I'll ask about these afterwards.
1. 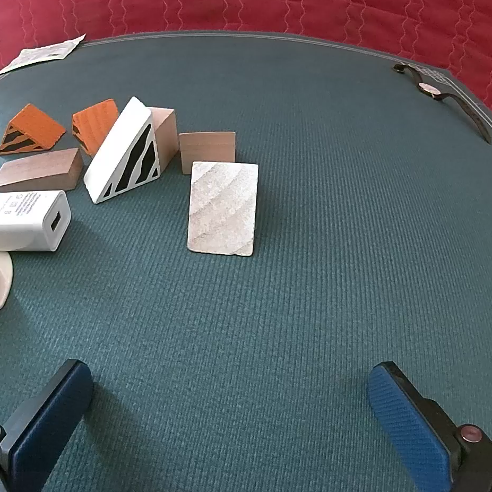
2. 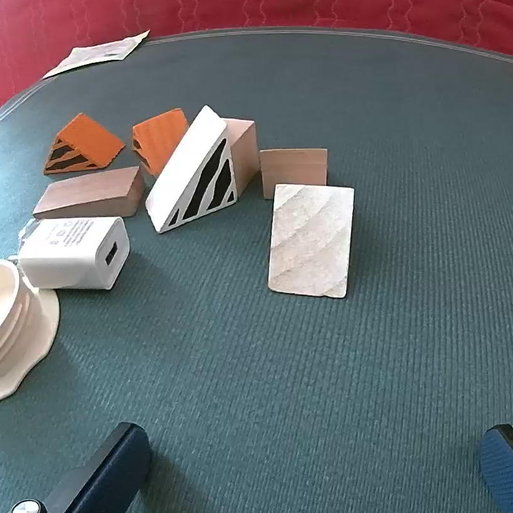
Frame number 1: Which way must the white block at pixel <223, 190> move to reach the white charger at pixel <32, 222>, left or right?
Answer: Left.
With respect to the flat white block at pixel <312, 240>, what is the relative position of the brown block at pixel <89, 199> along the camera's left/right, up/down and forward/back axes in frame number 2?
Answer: 11.0 centimetres left, then 2.9 centimetres up, then 2.3 centimetres forward.
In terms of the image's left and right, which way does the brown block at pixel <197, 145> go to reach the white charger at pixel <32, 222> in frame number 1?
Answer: Left.
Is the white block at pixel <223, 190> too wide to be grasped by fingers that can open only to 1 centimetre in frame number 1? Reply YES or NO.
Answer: YES.
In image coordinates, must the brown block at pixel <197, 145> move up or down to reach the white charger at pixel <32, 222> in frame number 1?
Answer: Down.
